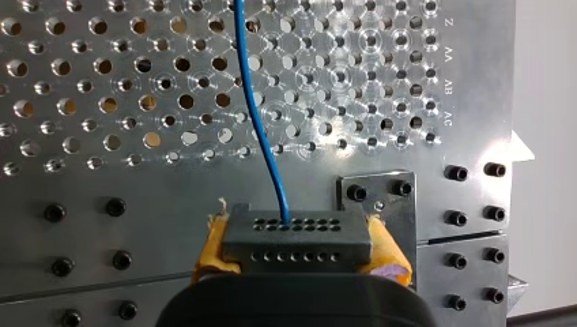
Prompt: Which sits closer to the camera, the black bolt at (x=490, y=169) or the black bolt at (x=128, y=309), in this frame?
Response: the black bolt at (x=128, y=309)

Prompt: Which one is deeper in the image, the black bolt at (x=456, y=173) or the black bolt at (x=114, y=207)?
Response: the black bolt at (x=456, y=173)

